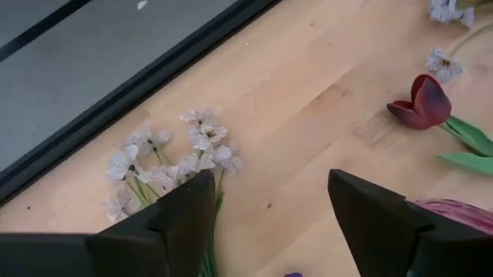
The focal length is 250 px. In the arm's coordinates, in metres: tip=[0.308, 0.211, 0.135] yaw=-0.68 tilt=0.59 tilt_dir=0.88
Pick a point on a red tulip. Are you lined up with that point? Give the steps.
Red tulip: at (423, 103)
Going straight down, the gripper lands at: (259, 195)
Error right in the image ~ 0.149 m
Error up in the image ~ 0.080 m
Image right, in the arm's axes = (cos(yaw), sin(yaw)) = (cos(-0.68), sin(-0.68)) = (0.778, -0.629)
Image up, in the arm's axes = (-sin(yaw), cos(yaw)) = (0.629, 0.778)
Move = error right * image right + error up * image up = 0.149 * (0.778, -0.629) + 0.080 * (0.629, 0.778) = (0.166, -0.031) m
Goal = tip + move = (0.308, 0.211) + (0.166, -0.031) = (0.474, 0.180) m
Distance to move = sqrt(0.166**2 + (-0.031)**2) = 0.169 m
Lined up (within 0.02 m)? 0.169 >= 0.02, so no
